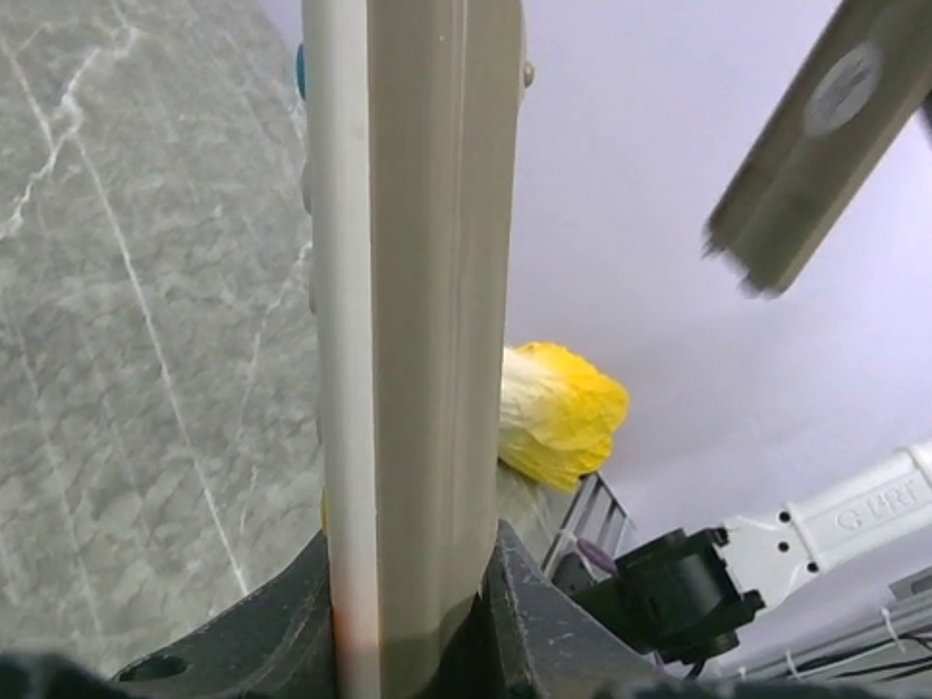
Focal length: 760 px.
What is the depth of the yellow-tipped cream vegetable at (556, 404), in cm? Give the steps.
True span ≈ 11.7 cm
Opposite edges: (526, 477), (577, 354)
Apparent span = √((577 − 526)² + (477 − 354)²) = 133 px
Distance from the camera = focal length × true span ÷ apparent span = 760 × 11.7 ÷ 133 = 66.9 cm
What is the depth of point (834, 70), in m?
0.102
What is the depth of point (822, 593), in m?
0.814
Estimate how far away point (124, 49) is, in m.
0.519
